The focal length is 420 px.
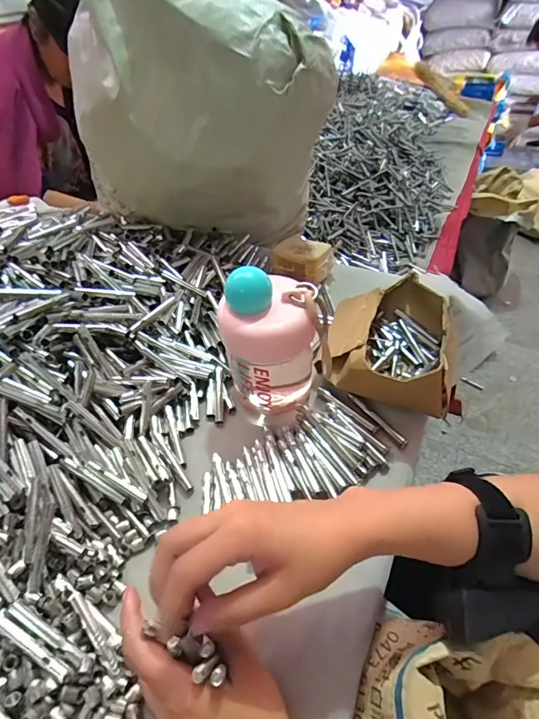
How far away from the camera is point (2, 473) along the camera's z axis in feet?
1.15

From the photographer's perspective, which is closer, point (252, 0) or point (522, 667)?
point (522, 667)

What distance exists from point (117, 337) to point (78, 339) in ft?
0.13

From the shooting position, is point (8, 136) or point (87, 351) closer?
point (87, 351)

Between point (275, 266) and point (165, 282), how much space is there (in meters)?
0.16

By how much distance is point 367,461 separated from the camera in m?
0.41

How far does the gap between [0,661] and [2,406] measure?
0.19 meters

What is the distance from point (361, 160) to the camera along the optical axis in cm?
106.8

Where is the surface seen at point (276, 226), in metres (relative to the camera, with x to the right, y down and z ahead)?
(0.011, -0.230, 0.730)

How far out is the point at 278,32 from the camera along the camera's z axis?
442 millimetres

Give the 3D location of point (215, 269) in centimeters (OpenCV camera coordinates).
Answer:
(-7.8, -12.9, 60.1)

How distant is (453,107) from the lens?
6.870ft

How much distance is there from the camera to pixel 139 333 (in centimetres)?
48.6

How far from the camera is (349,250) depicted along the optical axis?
97.0 centimetres

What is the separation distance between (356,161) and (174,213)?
1.989 feet

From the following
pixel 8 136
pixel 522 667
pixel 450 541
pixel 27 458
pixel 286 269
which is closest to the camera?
pixel 450 541

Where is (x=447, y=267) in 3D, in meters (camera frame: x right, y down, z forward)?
(0.448, -0.232, 1.064)

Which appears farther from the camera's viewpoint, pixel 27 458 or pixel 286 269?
pixel 286 269

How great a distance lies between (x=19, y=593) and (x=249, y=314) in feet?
0.92

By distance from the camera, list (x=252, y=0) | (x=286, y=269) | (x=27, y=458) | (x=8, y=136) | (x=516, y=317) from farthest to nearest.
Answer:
(x=516, y=317)
(x=8, y=136)
(x=286, y=269)
(x=252, y=0)
(x=27, y=458)

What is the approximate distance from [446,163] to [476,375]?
29.03 inches

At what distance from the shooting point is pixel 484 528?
28.1 centimetres

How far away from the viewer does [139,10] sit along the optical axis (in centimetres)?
47.5
